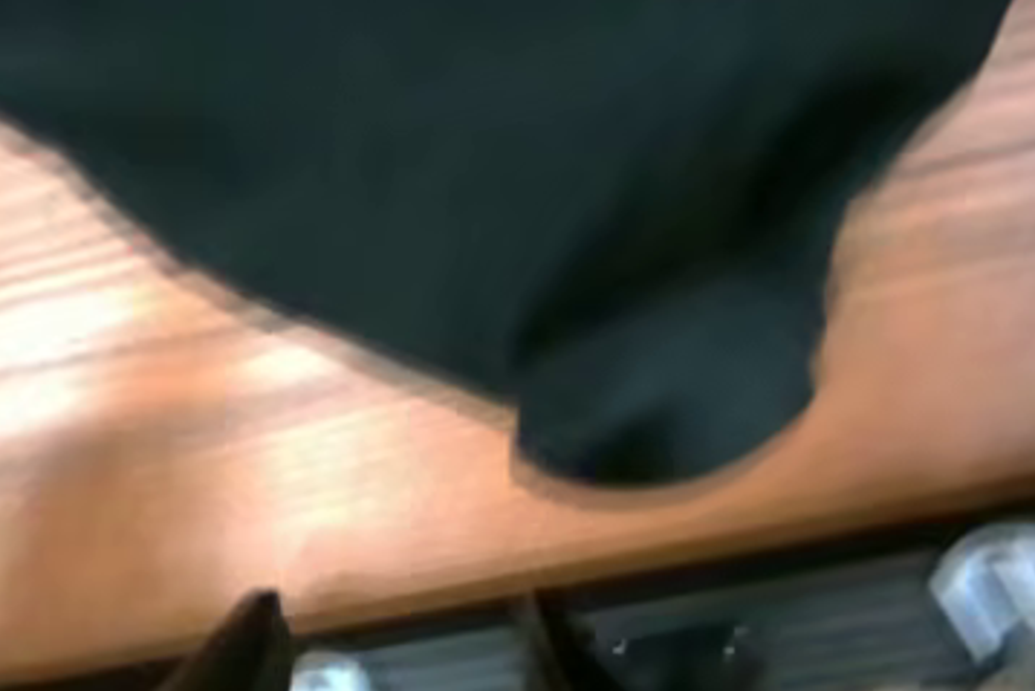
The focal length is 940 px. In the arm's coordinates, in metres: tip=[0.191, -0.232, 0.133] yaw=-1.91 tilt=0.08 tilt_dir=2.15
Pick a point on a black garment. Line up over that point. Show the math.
Black garment: at (490, 47)
Where the gripper would land: (439, 144)
Error right in the picture ≈ 0.010 m
Error up in the picture ≈ 0.024 m
Picture right, in the arm's axes = (cos(yaw), sin(yaw)) = (cos(-1.91), sin(-1.91)) = (-0.333, -0.943)
Picture up, in the arm's axes = (-sin(yaw), cos(yaw)) = (0.943, -0.333)
Move = error right · picture right + error up · picture up = 0.010 · (-0.333, -0.943) + 0.024 · (0.943, -0.333) = (0.019, -0.017) m
New position = tip + move = (0.191, -0.232) + (0.019, -0.017) = (0.210, -0.249) m
Distance to move = √(0.019² + (-0.017)²) = 0.025 m
Lined up before moving (within 0.02 m)? 0.025 ≥ 0.02, so no
